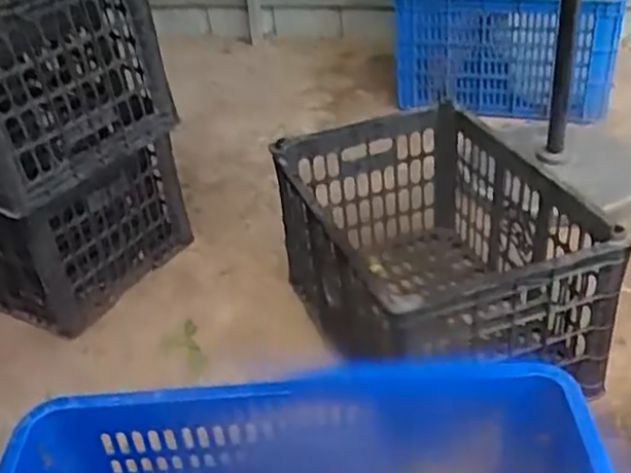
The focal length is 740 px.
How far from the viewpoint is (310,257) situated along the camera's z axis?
114.1cm

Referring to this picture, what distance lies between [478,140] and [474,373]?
1.731 ft

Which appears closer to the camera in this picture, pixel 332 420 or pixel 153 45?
pixel 332 420

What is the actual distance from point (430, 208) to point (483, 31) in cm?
39.5

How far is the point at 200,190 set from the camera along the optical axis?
60.40 inches

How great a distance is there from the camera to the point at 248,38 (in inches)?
79.38

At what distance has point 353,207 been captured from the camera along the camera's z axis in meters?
1.271

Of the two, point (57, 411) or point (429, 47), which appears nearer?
point (57, 411)

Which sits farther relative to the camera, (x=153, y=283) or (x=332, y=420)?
(x=153, y=283)

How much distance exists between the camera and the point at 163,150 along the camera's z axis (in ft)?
4.298

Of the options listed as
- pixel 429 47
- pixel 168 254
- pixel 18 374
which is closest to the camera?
pixel 18 374

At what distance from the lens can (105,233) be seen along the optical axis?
123.9 cm

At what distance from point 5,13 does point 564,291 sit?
805 mm

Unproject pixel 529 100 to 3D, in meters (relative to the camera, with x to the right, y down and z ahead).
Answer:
(0.507, -0.323, 1.749)

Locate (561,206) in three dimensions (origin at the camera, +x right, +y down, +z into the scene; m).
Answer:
(0.349, -0.043, 1.046)

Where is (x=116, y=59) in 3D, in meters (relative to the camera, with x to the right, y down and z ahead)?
(-0.289, -0.259, 1.090)

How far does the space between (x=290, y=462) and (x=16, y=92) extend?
60.7 centimetres

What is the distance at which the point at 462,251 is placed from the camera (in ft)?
4.331

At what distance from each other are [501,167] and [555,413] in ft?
1.719

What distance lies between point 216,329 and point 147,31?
0.523 meters

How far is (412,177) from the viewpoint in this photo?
131.9cm

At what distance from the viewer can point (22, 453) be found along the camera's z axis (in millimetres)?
732

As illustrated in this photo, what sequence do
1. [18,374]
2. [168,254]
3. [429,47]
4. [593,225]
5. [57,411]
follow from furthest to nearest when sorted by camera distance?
[429,47]
[168,254]
[18,374]
[593,225]
[57,411]
